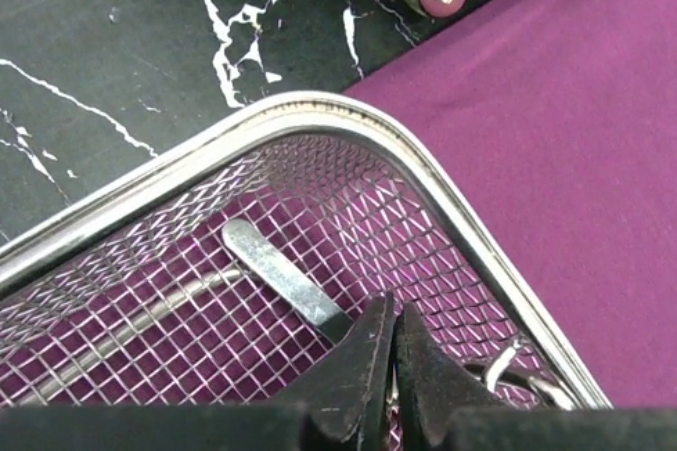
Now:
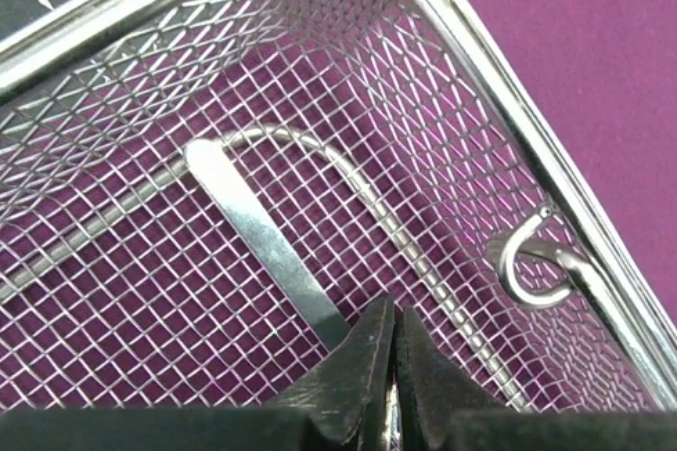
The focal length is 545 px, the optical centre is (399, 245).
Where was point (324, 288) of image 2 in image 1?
hidden
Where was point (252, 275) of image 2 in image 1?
hidden
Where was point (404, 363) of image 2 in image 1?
on the gripper
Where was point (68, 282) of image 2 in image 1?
hidden
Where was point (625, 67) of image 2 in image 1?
[561, 215]
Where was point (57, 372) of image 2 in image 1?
out of view
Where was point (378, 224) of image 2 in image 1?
hidden
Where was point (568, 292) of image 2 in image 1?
hidden
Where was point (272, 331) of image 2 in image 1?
out of view
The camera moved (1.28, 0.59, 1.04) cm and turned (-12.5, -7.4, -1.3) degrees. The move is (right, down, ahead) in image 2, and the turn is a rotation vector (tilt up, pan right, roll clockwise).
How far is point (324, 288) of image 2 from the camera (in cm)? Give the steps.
Same point in image 1: hidden, so can't triangulate
Depth by eye ≈ 14.9 cm
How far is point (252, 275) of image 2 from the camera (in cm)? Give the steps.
Same point in image 1: hidden, so can't triangulate
Depth by eye ≈ 14.3 cm
